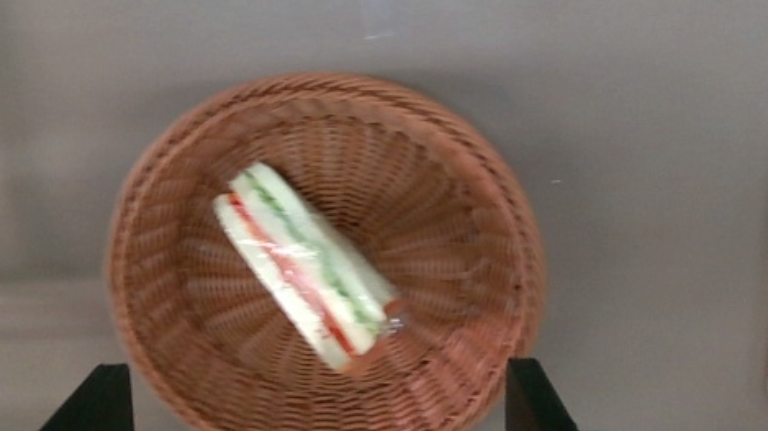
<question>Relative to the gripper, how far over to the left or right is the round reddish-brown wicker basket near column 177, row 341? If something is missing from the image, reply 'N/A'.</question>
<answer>4.9 in left.</answer>
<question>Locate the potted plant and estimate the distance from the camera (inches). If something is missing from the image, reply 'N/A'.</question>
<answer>N/A</answer>
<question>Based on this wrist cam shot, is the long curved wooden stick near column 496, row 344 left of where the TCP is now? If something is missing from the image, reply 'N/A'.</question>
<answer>N/A</answer>
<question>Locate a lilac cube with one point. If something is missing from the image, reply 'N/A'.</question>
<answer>N/A</answer>
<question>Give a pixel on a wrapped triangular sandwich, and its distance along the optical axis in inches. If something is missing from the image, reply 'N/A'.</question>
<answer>column 305, row 267, 15.4 in</answer>
